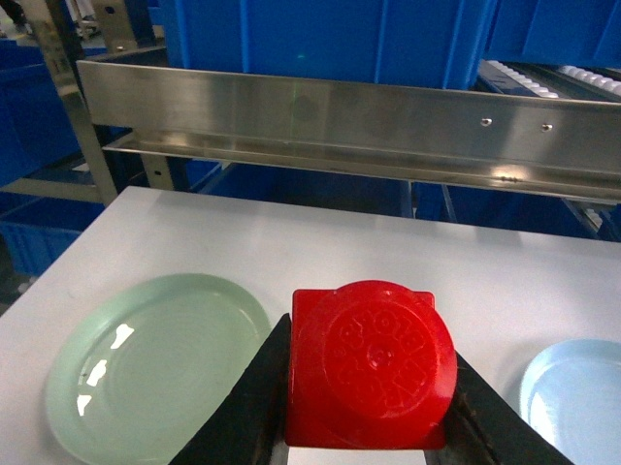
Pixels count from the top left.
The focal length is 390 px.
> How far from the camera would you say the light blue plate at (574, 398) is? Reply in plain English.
Maybe 33 centimetres.
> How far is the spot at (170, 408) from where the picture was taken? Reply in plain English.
That's 31 centimetres.
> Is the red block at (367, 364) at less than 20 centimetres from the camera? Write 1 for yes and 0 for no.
1
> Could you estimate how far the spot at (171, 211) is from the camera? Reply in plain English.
I'd estimate 52 centimetres.
